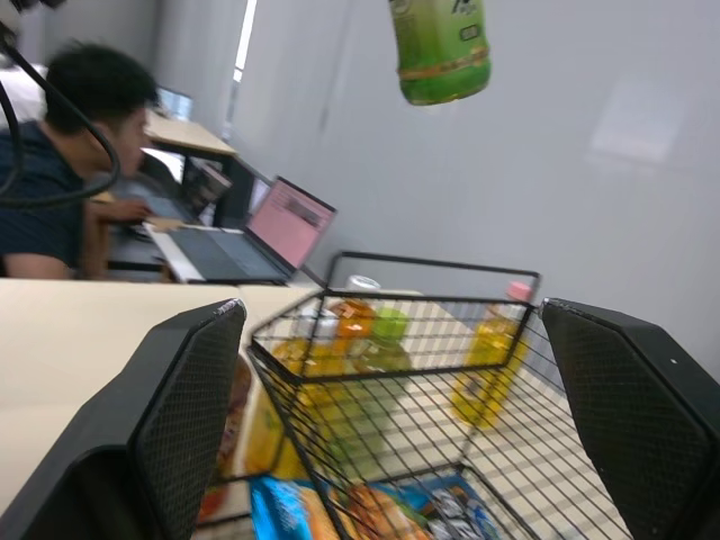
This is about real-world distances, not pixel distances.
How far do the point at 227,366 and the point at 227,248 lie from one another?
44.93 inches

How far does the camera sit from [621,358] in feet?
0.240

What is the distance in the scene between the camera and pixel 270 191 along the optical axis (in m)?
1.286

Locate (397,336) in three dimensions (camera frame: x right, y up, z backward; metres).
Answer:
(0.028, -0.053, -0.360)

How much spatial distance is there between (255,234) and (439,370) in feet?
3.361

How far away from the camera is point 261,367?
0.693ft

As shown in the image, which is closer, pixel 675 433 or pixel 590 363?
pixel 675 433

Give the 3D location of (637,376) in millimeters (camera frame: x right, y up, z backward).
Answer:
(44, -17, -69)

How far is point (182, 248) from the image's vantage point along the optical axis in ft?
3.624

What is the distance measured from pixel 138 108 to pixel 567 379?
3.124ft

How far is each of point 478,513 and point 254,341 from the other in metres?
0.208

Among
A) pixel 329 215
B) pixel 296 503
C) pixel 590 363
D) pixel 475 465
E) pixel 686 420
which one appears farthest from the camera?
pixel 329 215

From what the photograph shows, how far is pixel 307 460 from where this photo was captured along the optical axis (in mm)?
162

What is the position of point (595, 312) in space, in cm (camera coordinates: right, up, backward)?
(4.5, -0.8, -8.5)

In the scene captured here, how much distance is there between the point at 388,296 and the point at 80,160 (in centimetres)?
84.1

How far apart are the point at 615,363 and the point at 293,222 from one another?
113.1 cm

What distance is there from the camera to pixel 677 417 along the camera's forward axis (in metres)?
0.061

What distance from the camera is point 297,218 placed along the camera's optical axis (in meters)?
1.169

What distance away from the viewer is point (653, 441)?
0.066m

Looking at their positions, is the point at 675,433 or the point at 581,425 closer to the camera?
the point at 675,433

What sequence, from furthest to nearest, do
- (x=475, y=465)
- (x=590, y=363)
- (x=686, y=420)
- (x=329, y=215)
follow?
(x=329, y=215) > (x=475, y=465) > (x=590, y=363) > (x=686, y=420)

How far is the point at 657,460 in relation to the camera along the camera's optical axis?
2.58 inches
